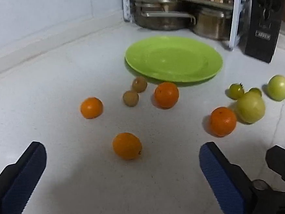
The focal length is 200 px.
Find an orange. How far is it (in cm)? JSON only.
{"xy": [166, 95], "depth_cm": 30.4}
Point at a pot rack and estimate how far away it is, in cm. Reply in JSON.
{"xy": [238, 13], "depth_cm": 41.4}
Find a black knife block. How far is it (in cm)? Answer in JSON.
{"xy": [263, 20], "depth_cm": 39.0}
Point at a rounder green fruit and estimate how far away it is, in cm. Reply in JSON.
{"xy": [278, 88], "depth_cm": 29.2}
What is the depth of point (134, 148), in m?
0.234
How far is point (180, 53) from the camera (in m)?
0.471
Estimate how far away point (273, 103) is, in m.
0.301
